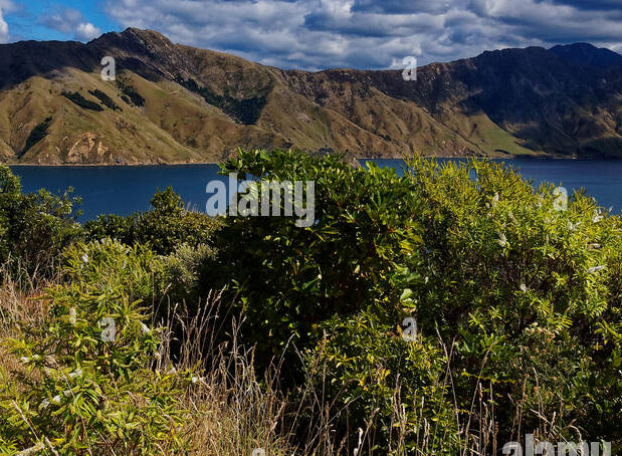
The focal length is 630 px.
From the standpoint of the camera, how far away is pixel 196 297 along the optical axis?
21.2 feet

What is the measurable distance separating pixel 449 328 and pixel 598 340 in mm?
1309

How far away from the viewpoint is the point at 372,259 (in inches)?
216

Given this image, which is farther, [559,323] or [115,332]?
[559,323]

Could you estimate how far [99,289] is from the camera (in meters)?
3.57

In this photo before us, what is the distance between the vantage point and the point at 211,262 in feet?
20.8

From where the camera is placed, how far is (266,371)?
4.98 meters

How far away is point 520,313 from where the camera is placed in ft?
17.6

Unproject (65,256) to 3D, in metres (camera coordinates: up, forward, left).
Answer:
(-0.29, 6.05, 2.45)

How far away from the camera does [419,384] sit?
4693 millimetres

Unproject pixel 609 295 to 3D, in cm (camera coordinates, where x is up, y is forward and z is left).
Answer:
(-61, 571, -260)

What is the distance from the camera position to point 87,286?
3473 mm

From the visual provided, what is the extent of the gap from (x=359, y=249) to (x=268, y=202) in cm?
95

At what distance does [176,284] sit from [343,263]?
2348mm

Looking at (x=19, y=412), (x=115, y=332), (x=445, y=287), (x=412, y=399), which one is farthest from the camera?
(x=445, y=287)

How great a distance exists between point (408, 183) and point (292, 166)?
1.09 meters

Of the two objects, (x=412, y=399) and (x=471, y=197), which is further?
(x=471, y=197)

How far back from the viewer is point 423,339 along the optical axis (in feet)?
16.3

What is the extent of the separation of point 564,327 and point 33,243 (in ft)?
69.0

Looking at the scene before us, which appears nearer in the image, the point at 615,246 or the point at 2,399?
the point at 2,399

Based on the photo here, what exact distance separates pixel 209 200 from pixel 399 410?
9.14 feet

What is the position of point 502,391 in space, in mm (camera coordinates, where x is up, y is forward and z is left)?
(-1318, 5126, -1524)

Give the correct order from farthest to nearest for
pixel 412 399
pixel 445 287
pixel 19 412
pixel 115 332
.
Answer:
pixel 445 287, pixel 412 399, pixel 115 332, pixel 19 412
